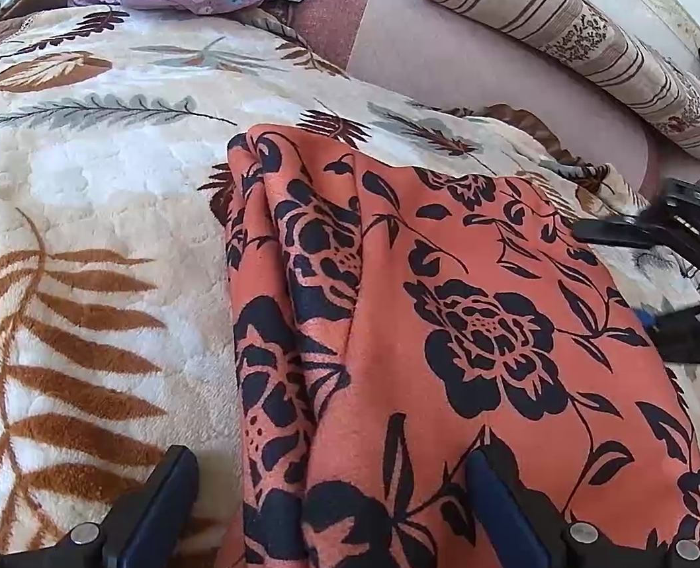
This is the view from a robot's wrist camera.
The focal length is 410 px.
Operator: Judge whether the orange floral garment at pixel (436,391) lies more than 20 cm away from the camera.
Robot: no
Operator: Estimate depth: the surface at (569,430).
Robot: 11.8 cm
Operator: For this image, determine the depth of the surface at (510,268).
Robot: 18.5 cm
